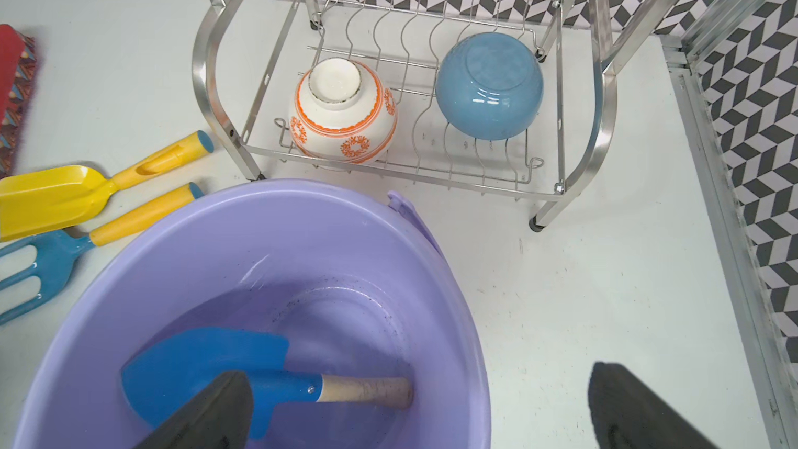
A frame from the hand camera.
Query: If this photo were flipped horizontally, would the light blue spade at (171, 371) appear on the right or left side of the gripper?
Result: Right
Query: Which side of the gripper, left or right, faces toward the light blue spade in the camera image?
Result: Left
